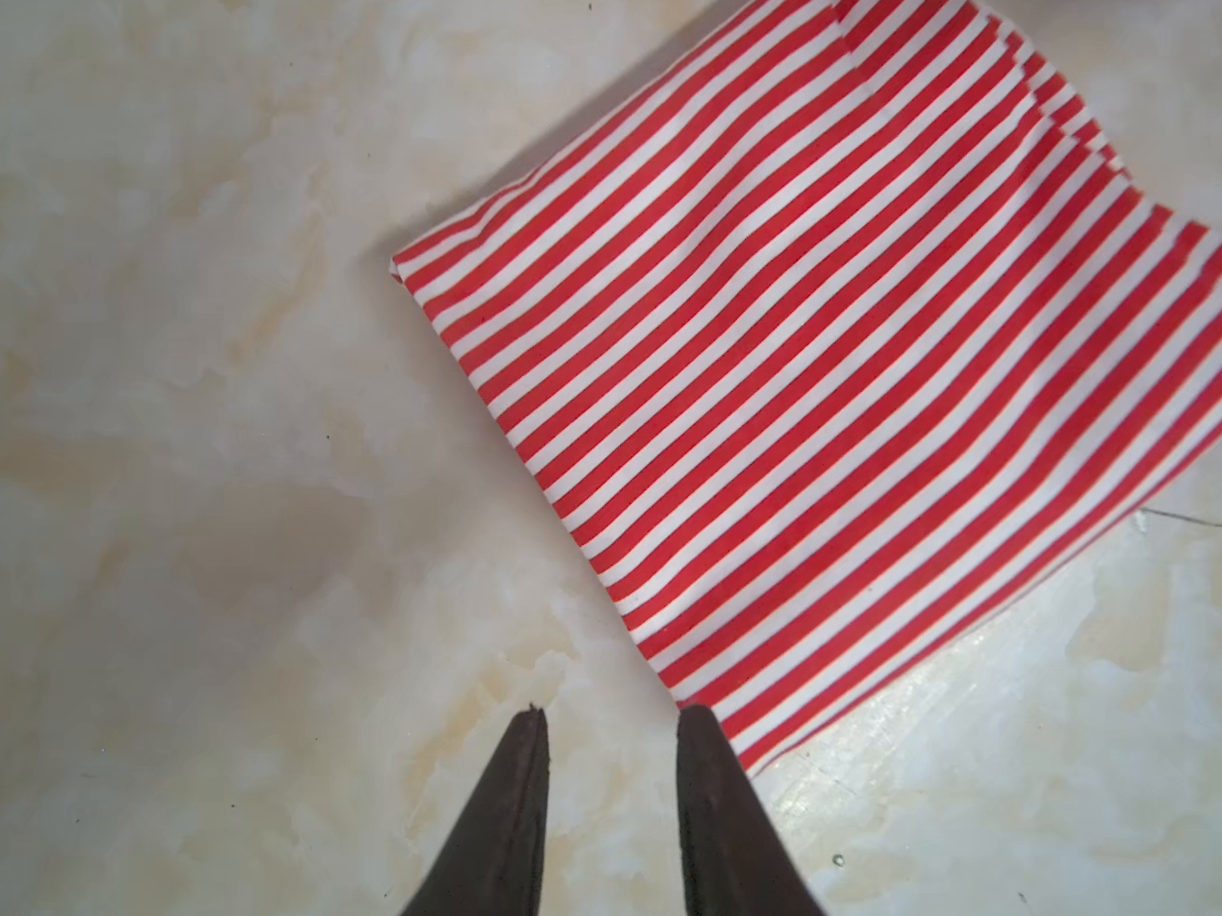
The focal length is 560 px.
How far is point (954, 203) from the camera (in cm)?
17.8
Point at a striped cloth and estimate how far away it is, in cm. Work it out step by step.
Location: (844, 342)
Edges: (567, 528), (1102, 135)
Span in pixels = √((1102 − 567)² + (528 − 135)²) = 664 px
Actual span ≈ 21.0 cm
Distance from the camera = focal length × actual span / span in pixels = 560 × 21.0 / 664 = 17.7 cm
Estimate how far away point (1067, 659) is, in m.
0.179
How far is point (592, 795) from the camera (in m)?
0.183
